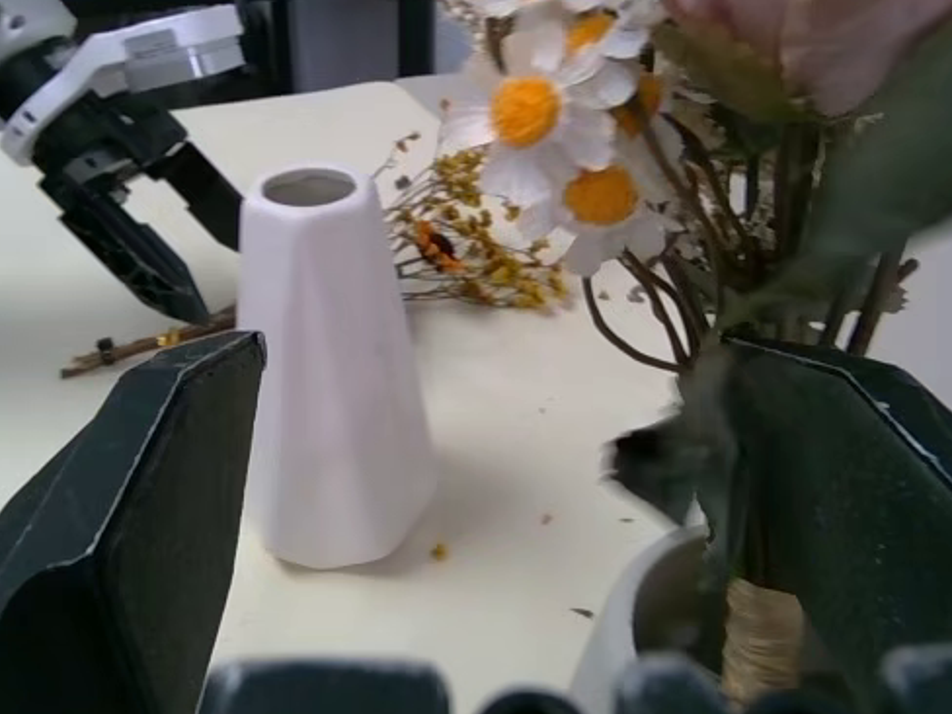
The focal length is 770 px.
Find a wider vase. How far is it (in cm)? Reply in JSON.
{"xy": [344, 467], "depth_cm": 27.4}
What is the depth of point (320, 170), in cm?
26.1
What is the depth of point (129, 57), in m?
0.329
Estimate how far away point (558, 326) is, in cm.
46.2
